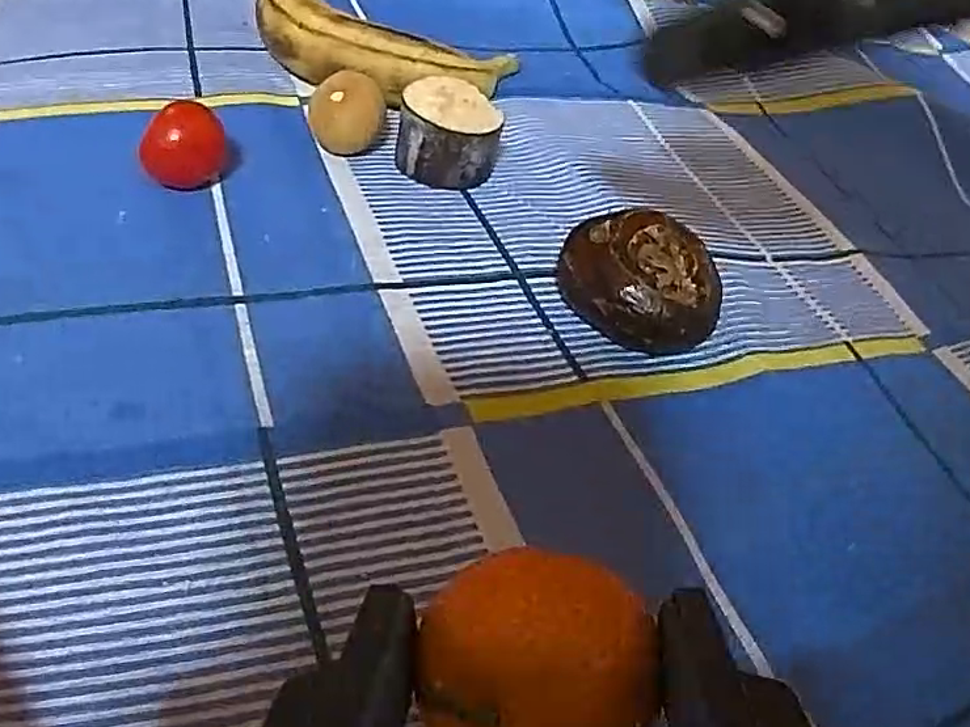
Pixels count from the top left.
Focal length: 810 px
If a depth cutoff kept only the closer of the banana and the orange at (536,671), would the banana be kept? No
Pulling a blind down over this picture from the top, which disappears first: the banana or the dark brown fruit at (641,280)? The banana
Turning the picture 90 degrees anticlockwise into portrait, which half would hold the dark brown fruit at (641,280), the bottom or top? Top
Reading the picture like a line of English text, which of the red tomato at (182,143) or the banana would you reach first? The red tomato
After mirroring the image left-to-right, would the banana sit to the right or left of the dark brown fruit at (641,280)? Right
